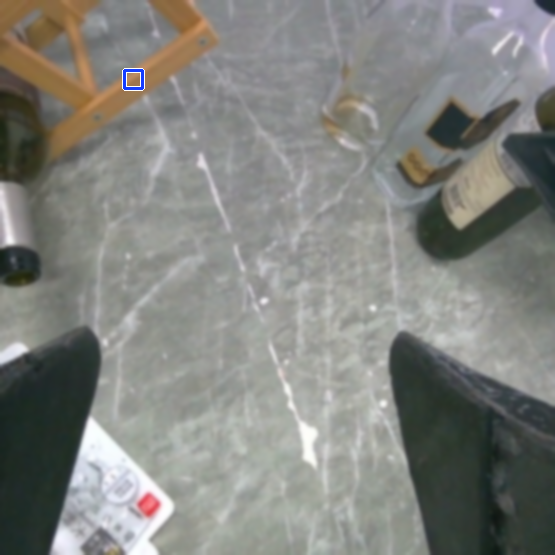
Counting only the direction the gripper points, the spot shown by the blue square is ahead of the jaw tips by 0.275m.
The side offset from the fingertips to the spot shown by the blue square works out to 0.095m to the left.
